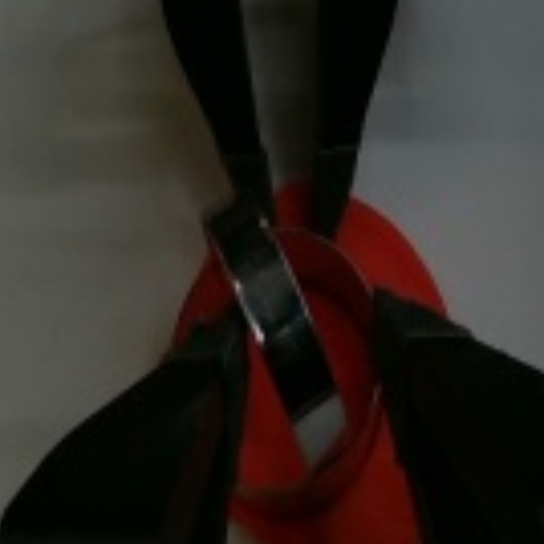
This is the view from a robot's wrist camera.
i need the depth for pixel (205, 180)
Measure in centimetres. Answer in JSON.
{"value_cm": 22.4}

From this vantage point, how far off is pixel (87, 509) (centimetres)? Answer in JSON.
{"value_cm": 7.5}

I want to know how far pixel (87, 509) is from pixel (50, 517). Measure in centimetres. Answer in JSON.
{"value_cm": 0.4}

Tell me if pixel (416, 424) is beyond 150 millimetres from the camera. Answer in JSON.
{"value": false}

